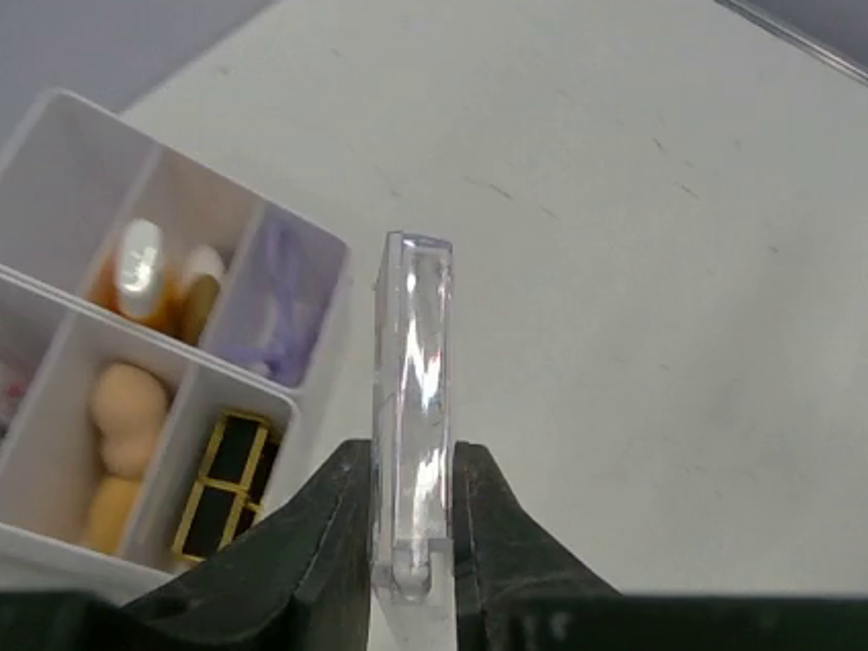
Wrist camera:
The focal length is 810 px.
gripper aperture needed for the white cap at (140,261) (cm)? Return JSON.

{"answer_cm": 2.0}

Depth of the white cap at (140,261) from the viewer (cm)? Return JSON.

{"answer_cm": 32.5}

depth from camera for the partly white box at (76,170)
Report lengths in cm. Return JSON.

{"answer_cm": 39.8}

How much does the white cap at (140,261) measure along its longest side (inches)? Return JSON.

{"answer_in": 1.6}

